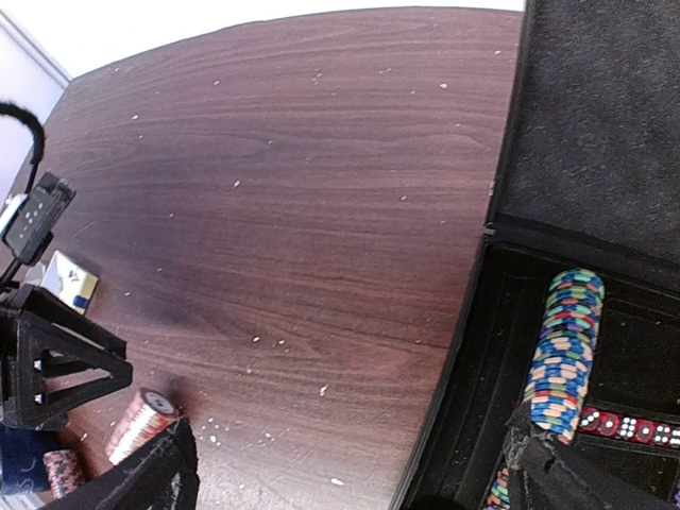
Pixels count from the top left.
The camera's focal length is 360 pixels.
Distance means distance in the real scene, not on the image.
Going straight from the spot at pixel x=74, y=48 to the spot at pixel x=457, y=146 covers 765mm.
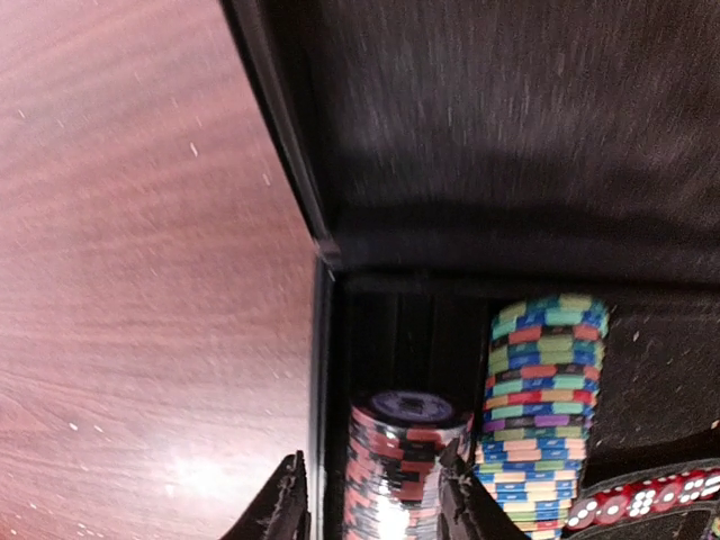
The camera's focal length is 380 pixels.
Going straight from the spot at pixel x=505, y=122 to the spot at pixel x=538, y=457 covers 95mm.
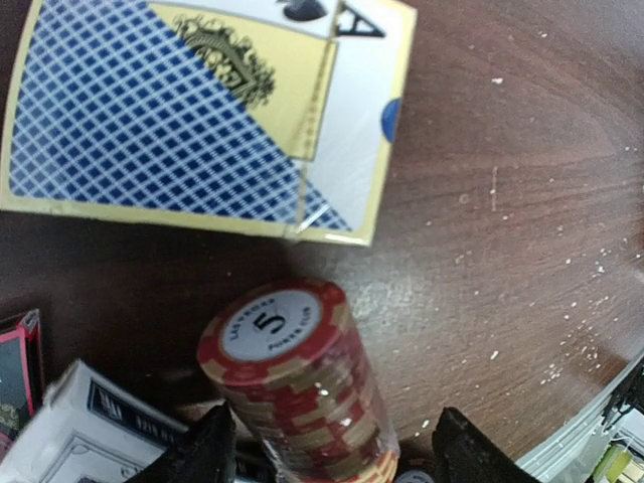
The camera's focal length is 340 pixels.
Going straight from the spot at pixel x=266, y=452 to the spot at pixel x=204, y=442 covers 18mm.
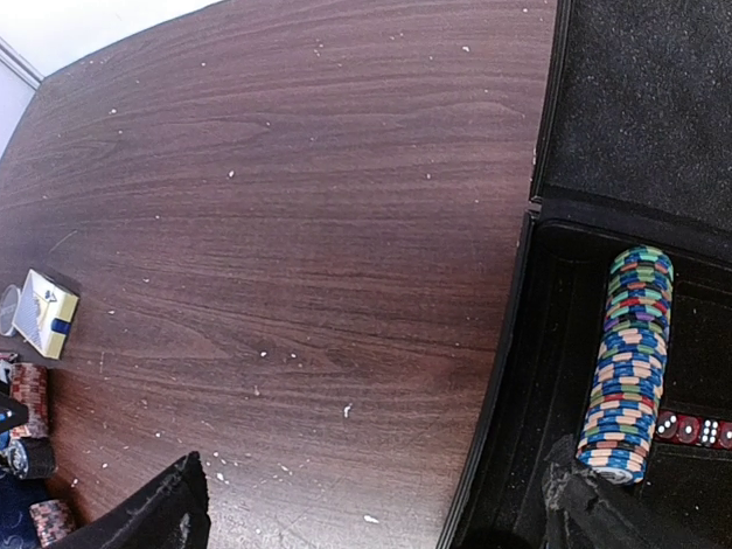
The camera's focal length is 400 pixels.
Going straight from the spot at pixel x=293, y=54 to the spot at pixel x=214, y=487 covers 375mm.
